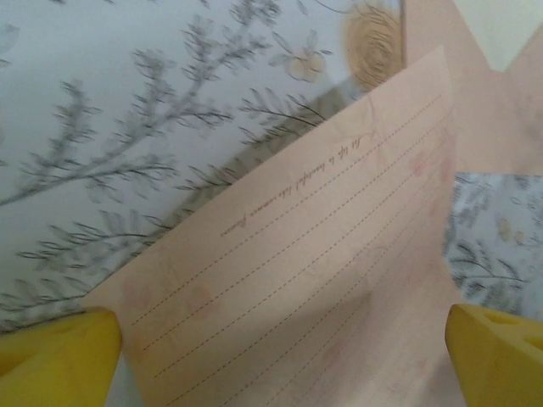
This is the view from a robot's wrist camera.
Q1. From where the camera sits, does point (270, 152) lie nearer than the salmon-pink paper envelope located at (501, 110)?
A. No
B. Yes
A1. B

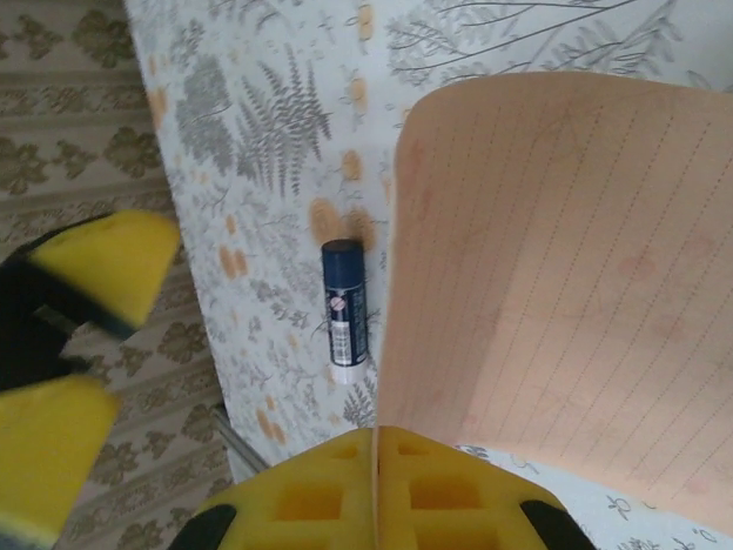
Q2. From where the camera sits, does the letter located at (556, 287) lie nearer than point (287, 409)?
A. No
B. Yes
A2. B

